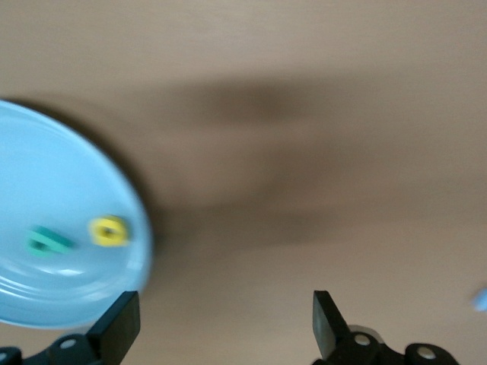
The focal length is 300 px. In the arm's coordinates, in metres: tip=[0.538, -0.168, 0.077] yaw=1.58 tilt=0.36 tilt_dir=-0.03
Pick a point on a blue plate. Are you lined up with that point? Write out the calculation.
Blue plate: pixel (62, 188)
Going straight down, the gripper lands at: (234, 216)
Offset right in the picture ≈ -0.133 m
Offset up in the picture ≈ 0.029 m
Picture right, in the arm's axes = (cos(yaw), sin(yaw)) = (cos(1.58), sin(1.58)) = (-0.009, 1.000)
Picture up, in the arm's axes = (-sin(yaw), cos(yaw)) = (-1.000, -0.009)
Move = offset right · picture right + offset up · picture up = -0.133 · (-0.009, 1.000) + 0.029 · (-1.000, -0.009) = (-0.028, -0.133) m
Target = tip + move = (0.538, -0.168) + (-0.028, -0.133) = (0.510, -0.301) m
Length of the move = √((-0.028)² + (-0.133)²) = 0.136 m
Lined up (within 0.02 m)? 0.136 ≥ 0.02, so no
